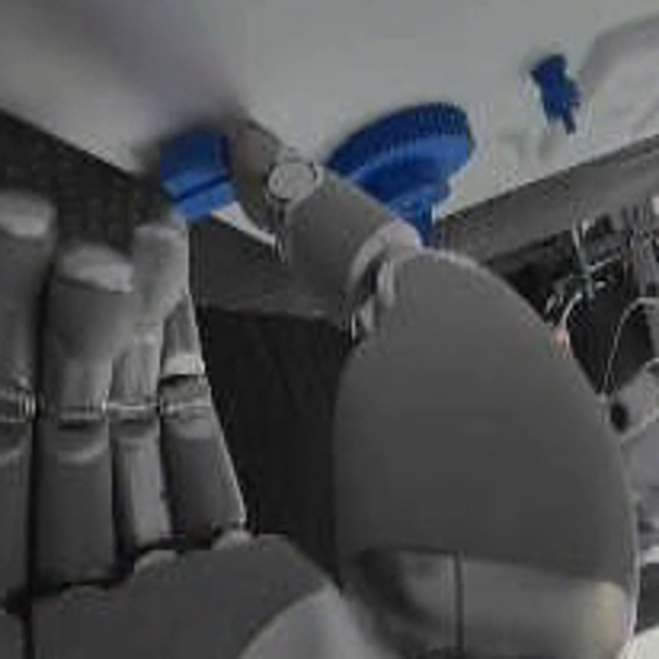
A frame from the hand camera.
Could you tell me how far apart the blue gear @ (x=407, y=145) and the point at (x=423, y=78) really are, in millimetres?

20

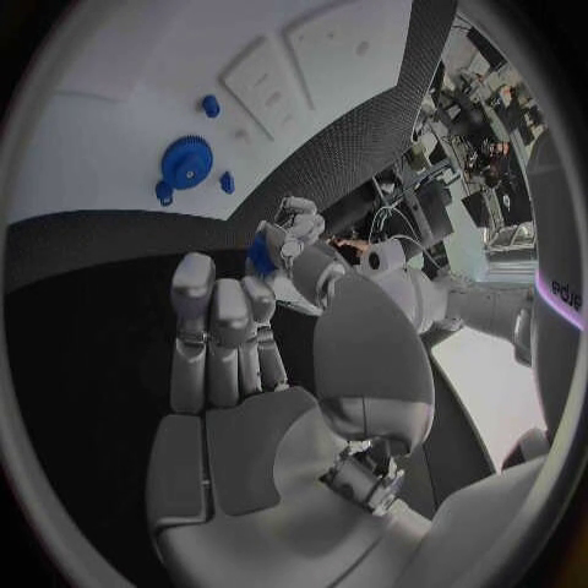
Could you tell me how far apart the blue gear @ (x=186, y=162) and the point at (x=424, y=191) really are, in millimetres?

1504

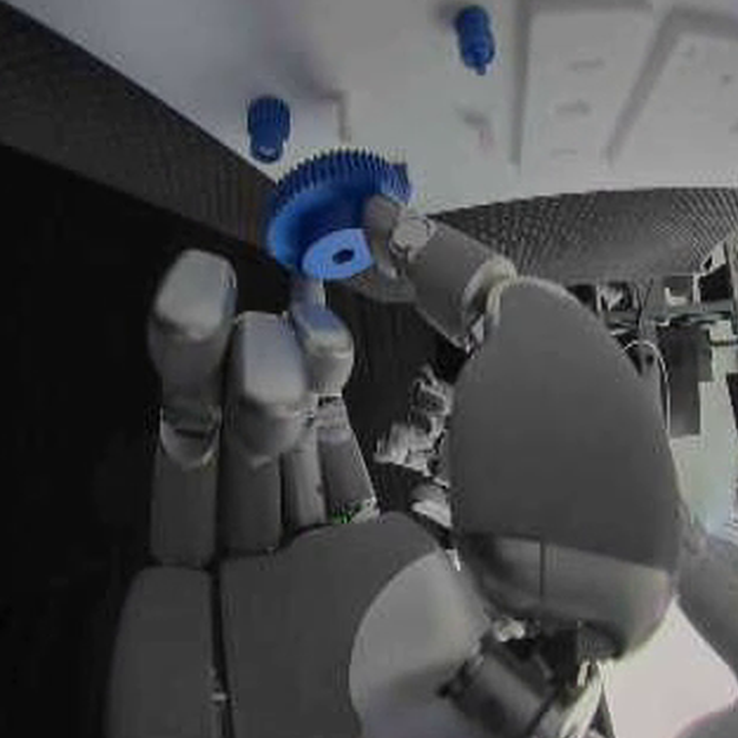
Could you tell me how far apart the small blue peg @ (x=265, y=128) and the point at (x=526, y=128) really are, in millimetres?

138

